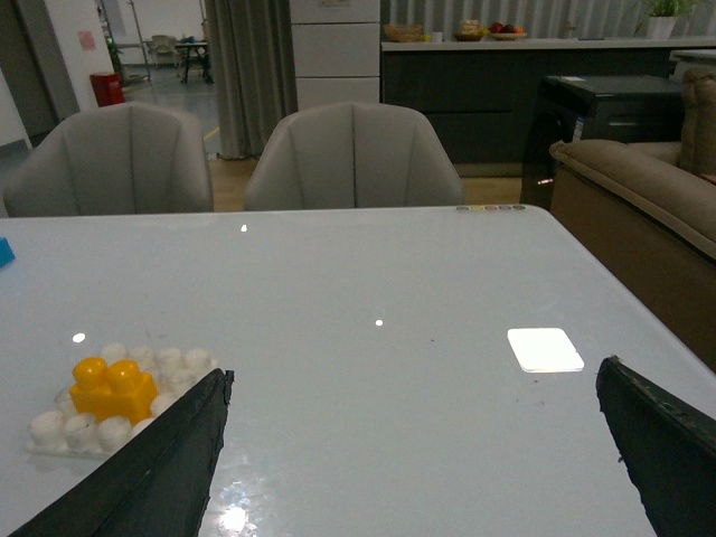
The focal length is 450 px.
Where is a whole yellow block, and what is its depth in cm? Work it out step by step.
Position in the image: (115, 391)
Edges: (111, 415), (116, 363)
Size in pixels = sqrt((116 - 111)^2 + (415 - 363)^2) = 52 px
Actual size: about 4.6 cm
Depth = focal length * actual size / size in pixels = 450 * 4.6 / 52 = 39.8 cm
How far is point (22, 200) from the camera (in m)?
0.973
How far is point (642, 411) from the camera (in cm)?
8.4
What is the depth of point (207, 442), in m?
0.088
